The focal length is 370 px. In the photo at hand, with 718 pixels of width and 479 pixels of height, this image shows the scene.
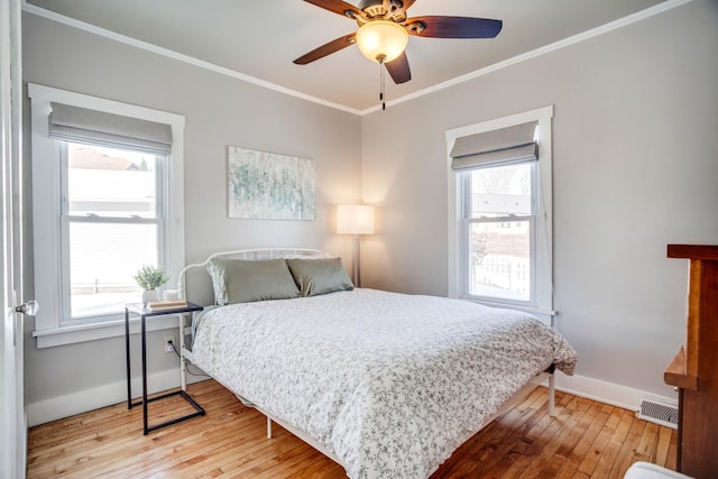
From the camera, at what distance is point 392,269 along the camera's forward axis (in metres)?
4.21

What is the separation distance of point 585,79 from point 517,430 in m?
2.60

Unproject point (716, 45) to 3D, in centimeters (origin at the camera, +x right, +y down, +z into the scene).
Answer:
(224, -122, 231)

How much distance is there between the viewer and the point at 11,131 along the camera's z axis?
1.43 metres

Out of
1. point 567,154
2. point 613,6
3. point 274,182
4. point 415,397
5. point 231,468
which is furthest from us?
point 274,182

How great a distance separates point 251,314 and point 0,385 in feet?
5.64

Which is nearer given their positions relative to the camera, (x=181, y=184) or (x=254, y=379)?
(x=254, y=379)

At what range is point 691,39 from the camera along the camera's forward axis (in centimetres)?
240

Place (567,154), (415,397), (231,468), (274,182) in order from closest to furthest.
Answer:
(415,397) → (231,468) → (567,154) → (274,182)

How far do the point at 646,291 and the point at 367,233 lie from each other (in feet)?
8.46

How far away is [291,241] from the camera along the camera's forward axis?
3.83 m

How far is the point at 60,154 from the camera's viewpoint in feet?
8.46

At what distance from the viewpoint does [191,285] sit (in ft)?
10.4

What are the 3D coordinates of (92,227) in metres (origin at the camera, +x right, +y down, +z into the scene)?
(-1.98, -0.09, 2.73)

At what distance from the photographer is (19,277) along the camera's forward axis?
156 cm

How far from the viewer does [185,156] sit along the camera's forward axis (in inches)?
124

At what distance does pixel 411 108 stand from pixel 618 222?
226 cm

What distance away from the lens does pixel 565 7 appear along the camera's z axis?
8.06ft

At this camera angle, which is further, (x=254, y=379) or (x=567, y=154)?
(x=567, y=154)

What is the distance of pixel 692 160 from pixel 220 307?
132 inches

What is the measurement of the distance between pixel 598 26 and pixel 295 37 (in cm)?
224

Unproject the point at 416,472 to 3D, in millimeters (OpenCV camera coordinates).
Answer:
(216, 873, 1379)

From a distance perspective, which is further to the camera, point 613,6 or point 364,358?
point 613,6
